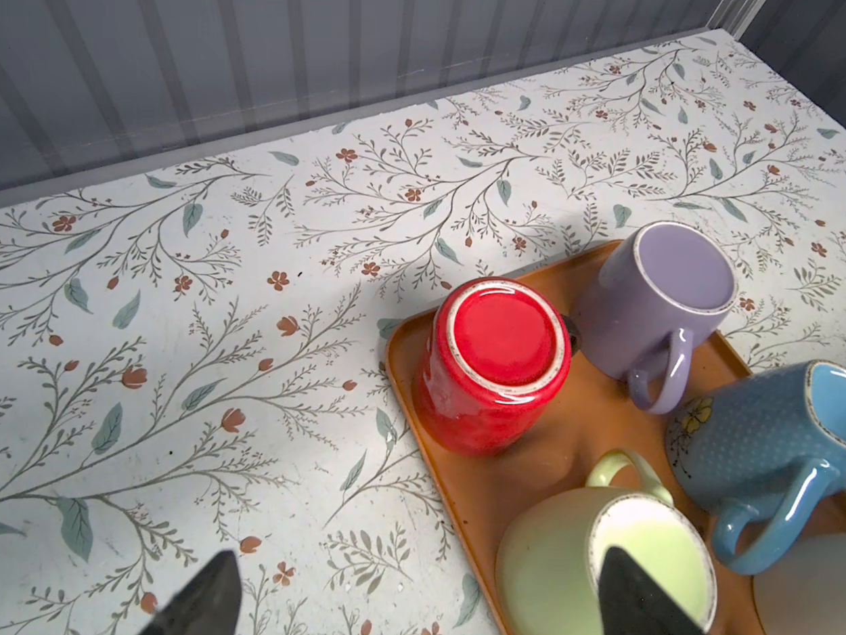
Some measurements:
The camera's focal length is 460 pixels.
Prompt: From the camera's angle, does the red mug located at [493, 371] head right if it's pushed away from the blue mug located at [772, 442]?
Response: no

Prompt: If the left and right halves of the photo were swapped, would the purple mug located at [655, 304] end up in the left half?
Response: yes

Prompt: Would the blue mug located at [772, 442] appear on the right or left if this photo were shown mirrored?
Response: left

